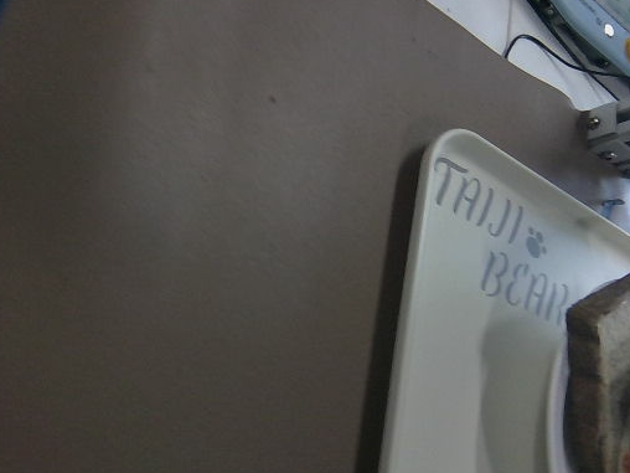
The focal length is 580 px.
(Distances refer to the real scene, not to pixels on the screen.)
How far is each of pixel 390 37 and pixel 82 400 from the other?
25.2cm

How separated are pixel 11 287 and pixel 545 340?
1.005ft

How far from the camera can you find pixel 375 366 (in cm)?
29.3

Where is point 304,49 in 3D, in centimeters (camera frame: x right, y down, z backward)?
(-0.6, -9.8, -30.0)

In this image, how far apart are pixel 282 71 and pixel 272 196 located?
66 millimetres

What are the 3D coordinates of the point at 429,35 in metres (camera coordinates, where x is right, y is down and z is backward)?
(0.071, -0.125, -0.357)

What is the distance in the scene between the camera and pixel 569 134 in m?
0.42

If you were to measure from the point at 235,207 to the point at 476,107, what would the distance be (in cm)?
19.2

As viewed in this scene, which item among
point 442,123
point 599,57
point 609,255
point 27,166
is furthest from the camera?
point 599,57

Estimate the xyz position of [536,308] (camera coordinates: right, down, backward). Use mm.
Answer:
(140, 46, -370)

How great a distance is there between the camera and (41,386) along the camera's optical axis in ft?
0.68

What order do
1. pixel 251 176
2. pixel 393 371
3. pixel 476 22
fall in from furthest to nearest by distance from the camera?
pixel 476 22 → pixel 393 371 → pixel 251 176

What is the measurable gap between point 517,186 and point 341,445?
20.5cm

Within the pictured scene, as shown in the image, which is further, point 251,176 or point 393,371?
point 393,371

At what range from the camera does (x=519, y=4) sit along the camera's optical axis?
61.4 cm

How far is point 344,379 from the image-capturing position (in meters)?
0.28

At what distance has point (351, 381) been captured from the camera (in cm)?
28.2

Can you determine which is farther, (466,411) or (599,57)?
(599,57)

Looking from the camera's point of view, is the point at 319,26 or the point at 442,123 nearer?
the point at 319,26

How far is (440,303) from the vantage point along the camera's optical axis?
12.77 inches

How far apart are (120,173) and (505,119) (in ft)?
0.86

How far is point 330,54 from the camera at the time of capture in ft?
1.01

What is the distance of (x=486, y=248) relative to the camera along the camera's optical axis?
354mm
